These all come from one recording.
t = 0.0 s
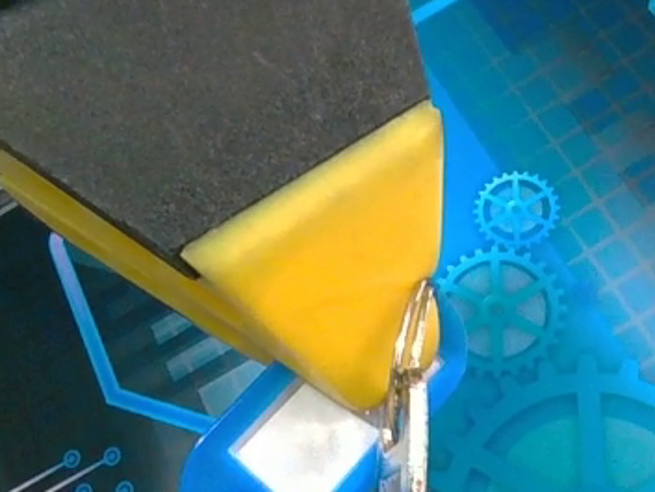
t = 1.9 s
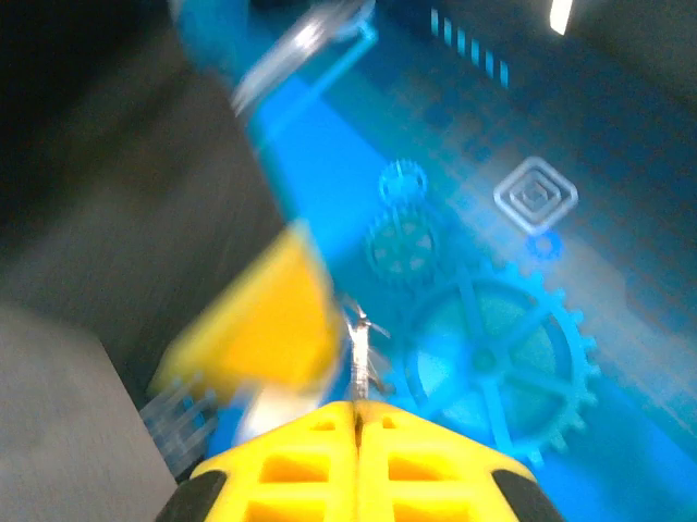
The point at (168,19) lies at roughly 0.08 m from the camera.
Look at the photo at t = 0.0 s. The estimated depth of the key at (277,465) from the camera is 0.10 m.
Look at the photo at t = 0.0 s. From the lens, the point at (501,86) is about 0.75 m away.
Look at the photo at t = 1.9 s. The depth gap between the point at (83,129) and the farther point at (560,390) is 0.49 m.
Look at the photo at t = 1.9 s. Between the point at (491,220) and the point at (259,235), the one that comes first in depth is the point at (259,235).
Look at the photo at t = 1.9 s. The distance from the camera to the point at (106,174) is 0.07 m.
